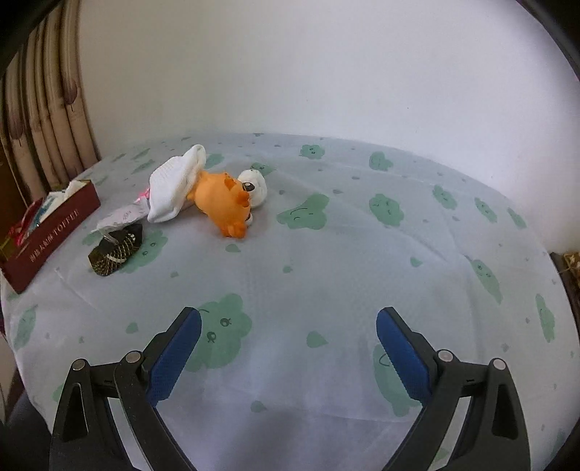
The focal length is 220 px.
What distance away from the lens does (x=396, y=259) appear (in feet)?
0.63

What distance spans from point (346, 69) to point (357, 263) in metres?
0.38

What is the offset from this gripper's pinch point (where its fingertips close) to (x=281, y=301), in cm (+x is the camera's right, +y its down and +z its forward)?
(-0.7, 0.4, 3.3)

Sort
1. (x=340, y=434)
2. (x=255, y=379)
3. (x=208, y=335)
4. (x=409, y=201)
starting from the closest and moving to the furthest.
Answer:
(x=340, y=434) < (x=255, y=379) < (x=208, y=335) < (x=409, y=201)

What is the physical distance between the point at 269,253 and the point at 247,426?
0.465 feet

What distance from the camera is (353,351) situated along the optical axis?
13.0 cm

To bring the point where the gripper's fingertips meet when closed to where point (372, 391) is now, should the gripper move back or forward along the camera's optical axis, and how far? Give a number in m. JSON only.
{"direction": "back", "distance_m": 0.020}

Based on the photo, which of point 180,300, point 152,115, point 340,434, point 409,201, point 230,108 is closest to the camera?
point 340,434

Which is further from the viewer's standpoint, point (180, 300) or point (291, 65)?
point (291, 65)

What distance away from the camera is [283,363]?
5.02 inches

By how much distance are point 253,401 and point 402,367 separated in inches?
3.39

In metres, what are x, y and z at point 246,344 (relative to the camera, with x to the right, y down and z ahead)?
(-0.028, 0.065, 0.137)

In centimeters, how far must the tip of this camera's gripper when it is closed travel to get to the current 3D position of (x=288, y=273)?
5.5

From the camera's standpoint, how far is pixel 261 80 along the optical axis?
1.242 feet

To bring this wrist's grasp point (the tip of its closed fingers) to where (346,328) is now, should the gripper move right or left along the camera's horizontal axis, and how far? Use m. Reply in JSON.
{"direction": "right", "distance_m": 0.039}

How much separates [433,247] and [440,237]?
0.091ft

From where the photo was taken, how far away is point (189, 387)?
0.367ft

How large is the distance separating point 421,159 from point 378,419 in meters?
0.45

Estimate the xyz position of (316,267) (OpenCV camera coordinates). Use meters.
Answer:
(0.023, 0.018, 0.186)

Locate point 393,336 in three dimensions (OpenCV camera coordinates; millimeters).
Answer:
(48, 41, 88)

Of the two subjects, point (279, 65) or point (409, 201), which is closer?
point (409, 201)

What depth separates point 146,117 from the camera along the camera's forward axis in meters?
0.50

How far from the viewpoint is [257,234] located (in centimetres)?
21.8

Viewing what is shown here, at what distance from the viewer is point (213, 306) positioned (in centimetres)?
15.8

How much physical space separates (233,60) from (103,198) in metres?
0.39

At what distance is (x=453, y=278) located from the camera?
16.9 centimetres

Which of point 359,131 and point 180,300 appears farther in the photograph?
point 359,131
